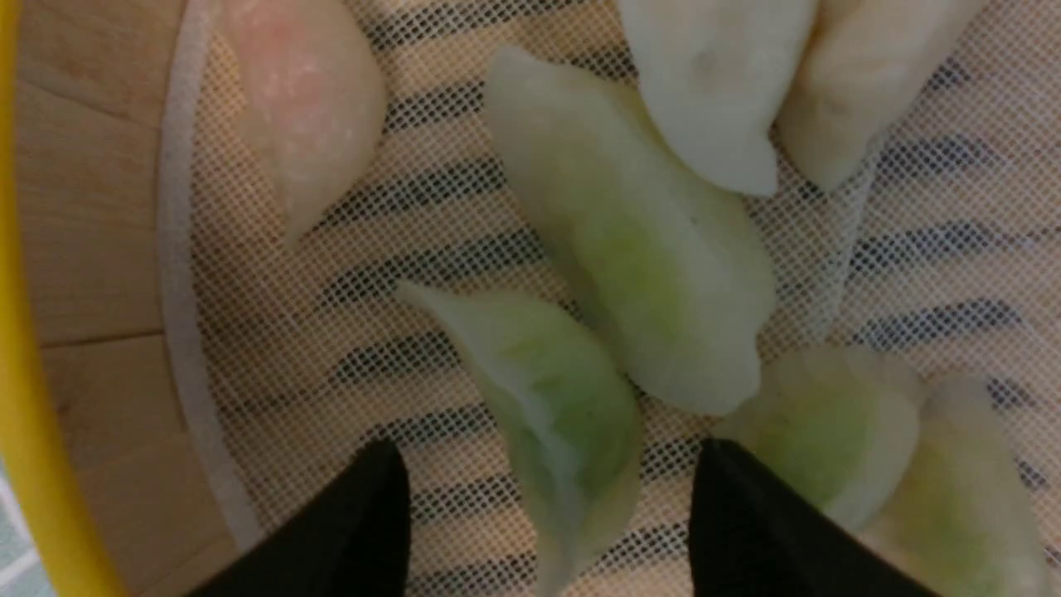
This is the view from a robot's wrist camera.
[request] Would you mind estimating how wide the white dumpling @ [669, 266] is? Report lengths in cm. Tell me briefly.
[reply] Around 2.7 cm, I'd say.
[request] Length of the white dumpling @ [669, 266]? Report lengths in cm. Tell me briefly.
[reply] Probably 6.3 cm.
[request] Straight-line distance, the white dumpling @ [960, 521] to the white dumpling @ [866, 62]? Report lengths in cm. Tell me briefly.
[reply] Somewhere around 7.5 cm.
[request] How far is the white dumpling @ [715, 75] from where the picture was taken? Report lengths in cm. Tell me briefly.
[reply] 11.1 cm from the camera.
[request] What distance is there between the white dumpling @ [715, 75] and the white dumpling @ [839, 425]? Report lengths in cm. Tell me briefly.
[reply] About 5.7 cm, straight-line.
